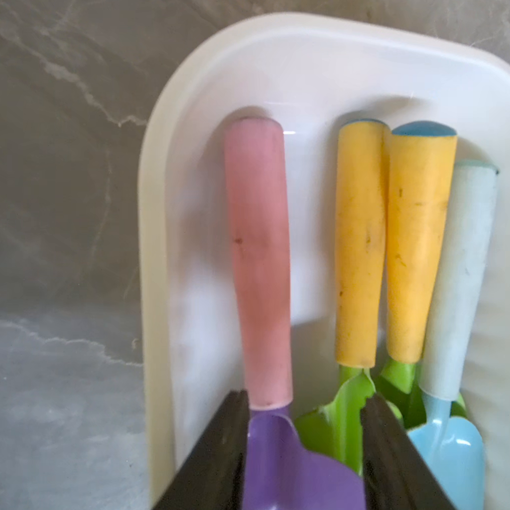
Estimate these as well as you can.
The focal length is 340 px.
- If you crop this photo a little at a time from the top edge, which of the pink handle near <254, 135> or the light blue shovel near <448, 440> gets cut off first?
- The pink handle.
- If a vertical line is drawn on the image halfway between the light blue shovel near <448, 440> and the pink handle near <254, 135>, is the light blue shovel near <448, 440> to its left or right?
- Right.
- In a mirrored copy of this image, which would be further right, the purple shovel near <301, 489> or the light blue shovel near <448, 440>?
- The purple shovel.
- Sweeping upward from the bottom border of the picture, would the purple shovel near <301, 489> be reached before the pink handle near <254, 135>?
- Yes.
